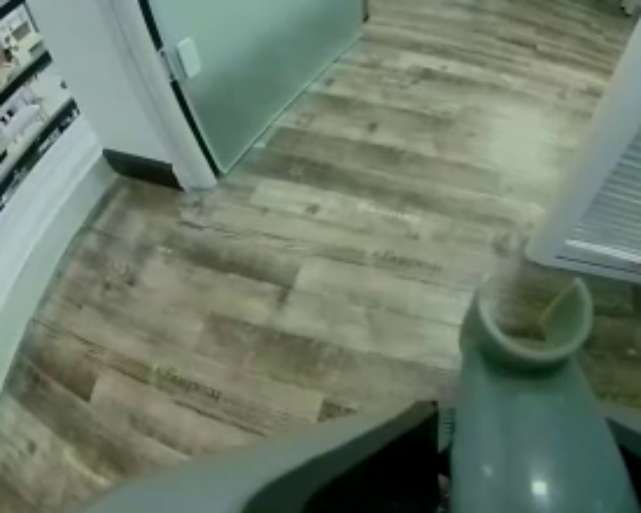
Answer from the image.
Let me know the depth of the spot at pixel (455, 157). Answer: 1.021 m.
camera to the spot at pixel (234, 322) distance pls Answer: 0.888 m.
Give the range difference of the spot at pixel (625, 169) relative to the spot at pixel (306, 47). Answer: -0.760 m.
